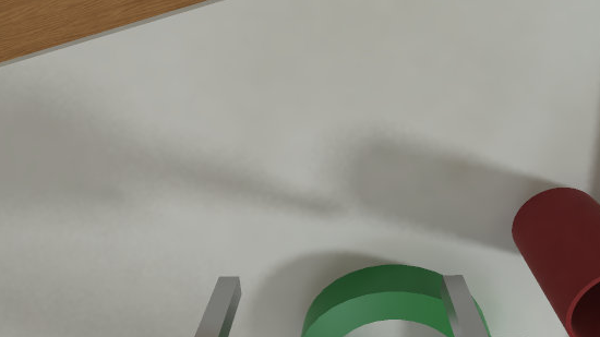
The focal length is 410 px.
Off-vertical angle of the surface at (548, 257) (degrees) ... 0
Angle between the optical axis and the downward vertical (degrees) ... 23
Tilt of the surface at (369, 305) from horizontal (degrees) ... 0
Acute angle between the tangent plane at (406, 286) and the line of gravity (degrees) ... 1
